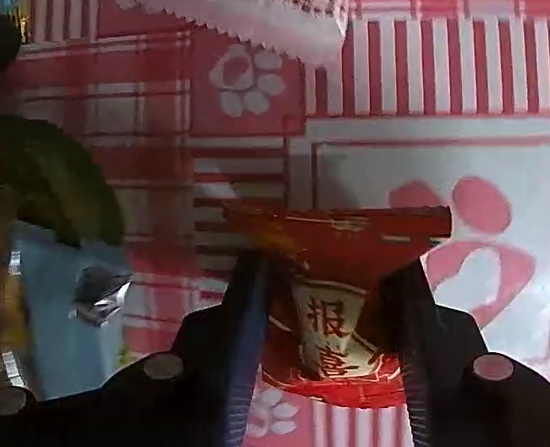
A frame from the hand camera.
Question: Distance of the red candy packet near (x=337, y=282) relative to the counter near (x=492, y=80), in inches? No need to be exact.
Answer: 3

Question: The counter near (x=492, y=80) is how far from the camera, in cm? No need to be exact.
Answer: 13

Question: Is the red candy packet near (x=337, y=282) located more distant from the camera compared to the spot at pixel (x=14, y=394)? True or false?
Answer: True.

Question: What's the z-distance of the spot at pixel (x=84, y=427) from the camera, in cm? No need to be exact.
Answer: 7

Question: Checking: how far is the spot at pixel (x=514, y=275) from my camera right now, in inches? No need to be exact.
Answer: 6

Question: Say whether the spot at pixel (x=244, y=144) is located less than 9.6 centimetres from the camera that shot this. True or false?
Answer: False.

